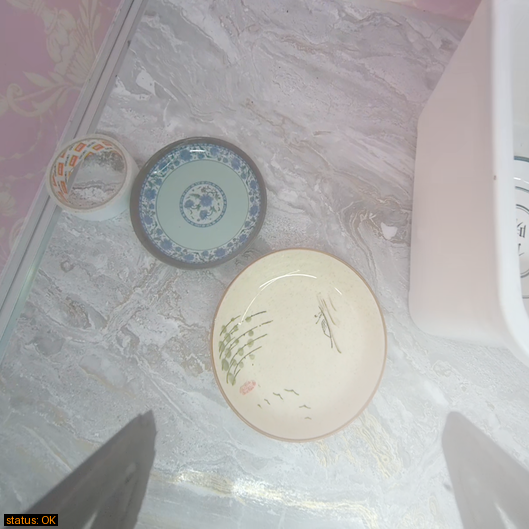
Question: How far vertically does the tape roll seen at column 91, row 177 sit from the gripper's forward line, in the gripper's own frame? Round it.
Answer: up by 1 centimeter

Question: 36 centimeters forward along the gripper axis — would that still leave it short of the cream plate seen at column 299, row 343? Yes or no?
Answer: no

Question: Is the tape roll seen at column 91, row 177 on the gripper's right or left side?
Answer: left

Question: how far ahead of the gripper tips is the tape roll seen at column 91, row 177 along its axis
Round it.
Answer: ~30 centimeters

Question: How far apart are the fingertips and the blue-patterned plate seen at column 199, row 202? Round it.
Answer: ~31 centimeters

